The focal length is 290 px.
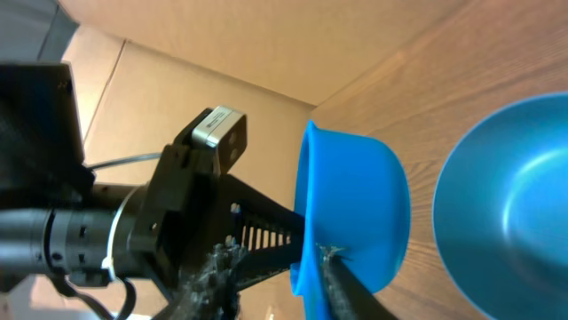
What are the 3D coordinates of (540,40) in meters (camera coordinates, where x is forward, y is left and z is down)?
(0.320, -0.290, -0.132)

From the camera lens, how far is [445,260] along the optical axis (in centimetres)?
25.5

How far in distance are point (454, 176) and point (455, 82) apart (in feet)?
0.693

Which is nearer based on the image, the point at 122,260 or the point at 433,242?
the point at 122,260

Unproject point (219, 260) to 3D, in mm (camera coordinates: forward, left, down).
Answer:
(81, 17, 29)

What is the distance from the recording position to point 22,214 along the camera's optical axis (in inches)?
5.96

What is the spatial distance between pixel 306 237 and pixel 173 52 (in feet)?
2.717

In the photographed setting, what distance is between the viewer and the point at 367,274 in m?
0.123

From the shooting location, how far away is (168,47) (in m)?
0.780

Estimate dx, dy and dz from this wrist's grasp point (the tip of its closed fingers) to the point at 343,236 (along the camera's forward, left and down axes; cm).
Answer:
(2.1, -2.5, -0.4)

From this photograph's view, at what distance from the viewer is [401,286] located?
42.3 centimetres

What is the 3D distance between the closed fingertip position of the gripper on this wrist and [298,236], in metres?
0.085

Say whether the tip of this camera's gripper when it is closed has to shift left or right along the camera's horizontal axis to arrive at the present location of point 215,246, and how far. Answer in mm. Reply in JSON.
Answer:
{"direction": "left", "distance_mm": 35}

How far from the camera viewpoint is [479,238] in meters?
0.269

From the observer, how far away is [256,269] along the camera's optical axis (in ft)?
0.510

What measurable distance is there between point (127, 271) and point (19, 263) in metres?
0.056

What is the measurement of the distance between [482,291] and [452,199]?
0.271ft

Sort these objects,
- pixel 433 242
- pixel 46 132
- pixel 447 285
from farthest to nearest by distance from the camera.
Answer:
1. pixel 433 242
2. pixel 447 285
3. pixel 46 132

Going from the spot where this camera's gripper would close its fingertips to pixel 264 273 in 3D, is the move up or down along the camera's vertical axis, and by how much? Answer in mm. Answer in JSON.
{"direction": "down", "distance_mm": 30}

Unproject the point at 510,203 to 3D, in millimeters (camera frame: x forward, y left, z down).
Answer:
(268, -215, 42)

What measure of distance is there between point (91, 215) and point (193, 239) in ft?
0.189

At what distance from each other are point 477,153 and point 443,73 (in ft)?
0.765

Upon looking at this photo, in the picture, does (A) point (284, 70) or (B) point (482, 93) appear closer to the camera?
(B) point (482, 93)

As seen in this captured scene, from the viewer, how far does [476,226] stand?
274 millimetres

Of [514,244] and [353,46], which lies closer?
[514,244]

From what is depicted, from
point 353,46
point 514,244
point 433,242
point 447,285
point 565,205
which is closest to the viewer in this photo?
point 565,205

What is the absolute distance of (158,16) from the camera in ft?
2.138
